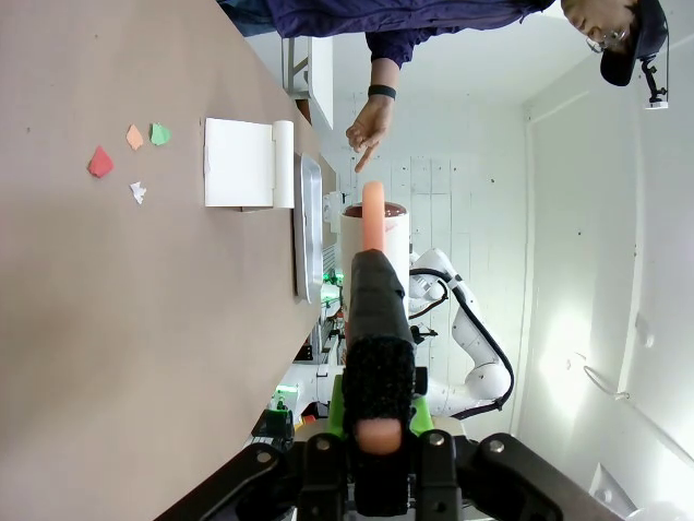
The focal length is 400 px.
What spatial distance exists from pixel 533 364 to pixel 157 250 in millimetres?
3949

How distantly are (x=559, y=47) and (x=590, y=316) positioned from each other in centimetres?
202.2

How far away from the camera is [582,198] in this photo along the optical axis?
8.731 feet

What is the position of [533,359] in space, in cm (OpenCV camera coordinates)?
(184.9, 98.0, 355.8)

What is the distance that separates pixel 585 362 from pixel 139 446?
9.935 feet

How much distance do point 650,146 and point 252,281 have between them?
2.351 meters

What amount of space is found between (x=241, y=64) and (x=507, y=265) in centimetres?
376.9

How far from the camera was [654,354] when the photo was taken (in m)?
1.712

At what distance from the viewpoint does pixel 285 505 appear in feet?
0.295

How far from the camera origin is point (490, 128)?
3.723 metres

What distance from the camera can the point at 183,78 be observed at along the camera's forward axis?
0.354 metres

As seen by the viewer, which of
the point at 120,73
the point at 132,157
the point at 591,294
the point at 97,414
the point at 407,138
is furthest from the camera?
the point at 407,138

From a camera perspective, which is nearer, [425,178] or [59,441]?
[59,441]

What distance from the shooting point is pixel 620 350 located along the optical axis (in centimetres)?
207.6

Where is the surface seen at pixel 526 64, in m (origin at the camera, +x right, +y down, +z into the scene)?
(1.487, -1.627, 2.784)

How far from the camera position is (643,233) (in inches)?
74.59

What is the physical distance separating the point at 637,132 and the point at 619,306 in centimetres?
111.0

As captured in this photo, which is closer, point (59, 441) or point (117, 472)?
point (59, 441)

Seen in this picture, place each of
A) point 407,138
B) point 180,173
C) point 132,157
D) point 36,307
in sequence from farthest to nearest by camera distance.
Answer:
1. point 407,138
2. point 180,173
3. point 132,157
4. point 36,307

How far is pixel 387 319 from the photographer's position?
102 mm

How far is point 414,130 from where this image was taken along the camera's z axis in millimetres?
3784

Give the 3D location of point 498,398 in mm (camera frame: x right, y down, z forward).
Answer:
(415, 376, 990)

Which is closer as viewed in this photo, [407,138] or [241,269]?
[241,269]
